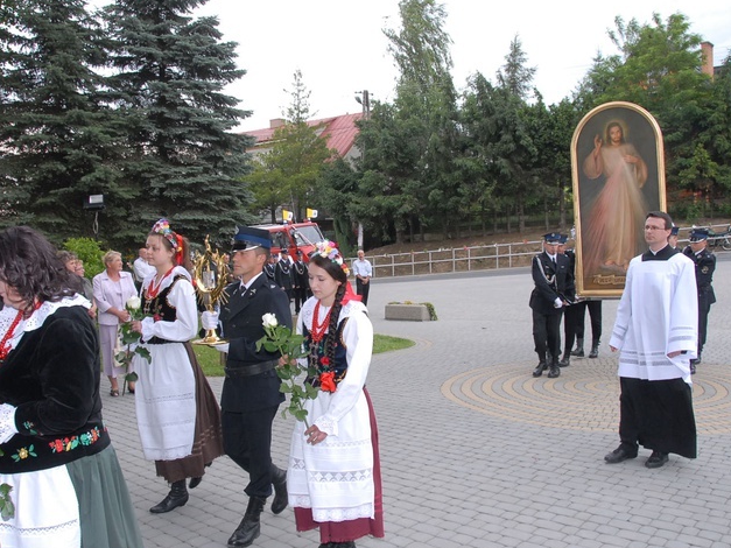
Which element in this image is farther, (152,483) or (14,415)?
(152,483)

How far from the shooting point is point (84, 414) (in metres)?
2.74

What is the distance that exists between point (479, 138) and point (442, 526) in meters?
33.8

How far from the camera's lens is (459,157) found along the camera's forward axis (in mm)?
36197

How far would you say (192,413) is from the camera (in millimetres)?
4855

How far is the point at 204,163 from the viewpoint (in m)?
23.6

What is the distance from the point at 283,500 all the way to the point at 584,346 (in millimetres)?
8275

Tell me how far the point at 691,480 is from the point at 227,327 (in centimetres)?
390

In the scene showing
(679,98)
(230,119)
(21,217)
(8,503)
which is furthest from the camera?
(679,98)

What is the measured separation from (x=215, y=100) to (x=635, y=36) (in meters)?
36.6

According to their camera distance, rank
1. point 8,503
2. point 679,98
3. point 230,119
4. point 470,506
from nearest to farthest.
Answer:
point 8,503 → point 470,506 → point 230,119 → point 679,98

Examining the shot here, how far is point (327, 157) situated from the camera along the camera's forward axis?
142 feet

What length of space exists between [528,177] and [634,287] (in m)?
31.4

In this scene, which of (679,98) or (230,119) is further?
(679,98)

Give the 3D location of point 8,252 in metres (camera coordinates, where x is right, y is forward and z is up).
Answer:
(-1.51, 2.74, 0.09)

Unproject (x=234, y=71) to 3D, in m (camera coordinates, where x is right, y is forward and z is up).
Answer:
(-4.88, 24.34, 7.56)

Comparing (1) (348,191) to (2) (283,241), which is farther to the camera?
(1) (348,191)

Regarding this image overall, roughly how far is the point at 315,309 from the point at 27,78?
72.6 feet

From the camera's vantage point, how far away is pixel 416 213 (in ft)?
128

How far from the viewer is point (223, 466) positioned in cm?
614

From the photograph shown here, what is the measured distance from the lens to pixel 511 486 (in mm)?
5280

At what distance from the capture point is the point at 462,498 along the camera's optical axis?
16.6ft

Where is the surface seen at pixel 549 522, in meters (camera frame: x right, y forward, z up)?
(1.29, 4.54, -1.74)
